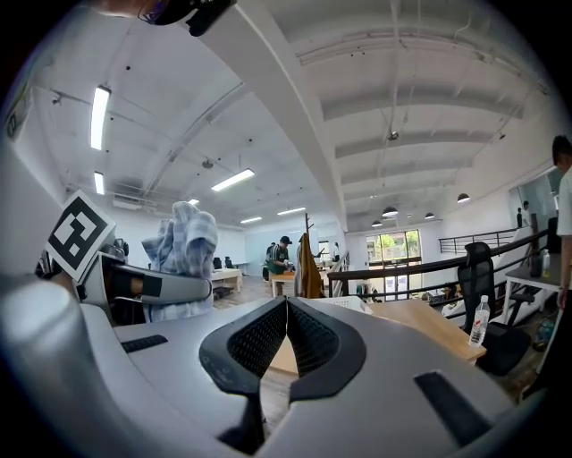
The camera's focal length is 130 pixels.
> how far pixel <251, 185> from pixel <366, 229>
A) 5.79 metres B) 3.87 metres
A
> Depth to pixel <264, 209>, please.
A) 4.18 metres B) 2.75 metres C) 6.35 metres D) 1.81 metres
C
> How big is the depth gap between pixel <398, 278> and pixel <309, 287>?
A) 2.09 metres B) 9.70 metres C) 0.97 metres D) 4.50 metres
D
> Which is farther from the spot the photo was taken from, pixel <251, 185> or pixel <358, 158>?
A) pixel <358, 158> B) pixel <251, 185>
B
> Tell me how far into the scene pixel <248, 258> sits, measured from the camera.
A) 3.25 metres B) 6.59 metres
B
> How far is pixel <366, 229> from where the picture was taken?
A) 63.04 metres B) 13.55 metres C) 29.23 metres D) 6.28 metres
D
